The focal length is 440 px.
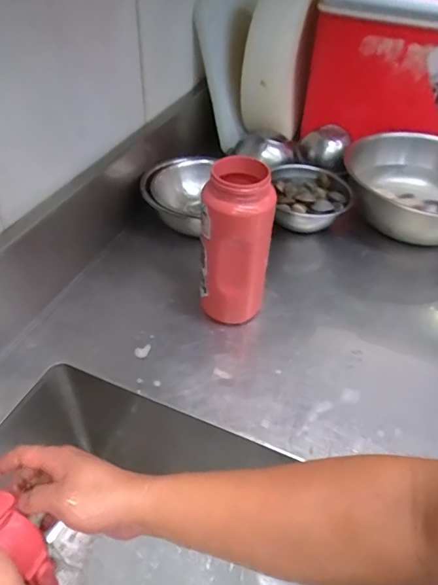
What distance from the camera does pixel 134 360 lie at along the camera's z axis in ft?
2.168

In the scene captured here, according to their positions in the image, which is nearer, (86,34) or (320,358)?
(320,358)

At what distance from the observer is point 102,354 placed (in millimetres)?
660

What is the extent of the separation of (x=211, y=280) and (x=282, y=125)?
52.8 centimetres

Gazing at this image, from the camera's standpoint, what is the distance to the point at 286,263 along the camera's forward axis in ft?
2.861

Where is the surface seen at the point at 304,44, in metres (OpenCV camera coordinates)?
(0.186, -0.535, 0.950)

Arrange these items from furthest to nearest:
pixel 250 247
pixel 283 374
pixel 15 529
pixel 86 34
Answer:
pixel 86 34
pixel 283 374
pixel 250 247
pixel 15 529

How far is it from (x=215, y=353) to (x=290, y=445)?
18.1 centimetres

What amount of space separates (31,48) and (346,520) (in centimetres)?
97.3

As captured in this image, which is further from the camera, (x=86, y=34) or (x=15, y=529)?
(x=86, y=34)

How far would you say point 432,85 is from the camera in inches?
40.16

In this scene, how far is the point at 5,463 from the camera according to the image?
1.339 ft

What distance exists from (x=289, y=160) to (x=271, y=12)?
0.943 ft

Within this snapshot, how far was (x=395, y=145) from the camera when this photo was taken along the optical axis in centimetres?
100.4

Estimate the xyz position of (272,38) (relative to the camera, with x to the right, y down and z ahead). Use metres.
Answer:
(0.109, -0.511, 0.885)

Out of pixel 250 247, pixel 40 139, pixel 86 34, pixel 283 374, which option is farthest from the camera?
pixel 40 139

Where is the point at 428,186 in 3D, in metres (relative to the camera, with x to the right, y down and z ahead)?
(0.480, -0.244, 1.006)

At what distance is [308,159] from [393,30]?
36.8 cm

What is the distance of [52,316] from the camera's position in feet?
2.295

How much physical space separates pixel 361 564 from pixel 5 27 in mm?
1066

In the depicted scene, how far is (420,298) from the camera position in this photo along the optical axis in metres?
0.873

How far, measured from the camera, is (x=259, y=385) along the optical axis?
654mm
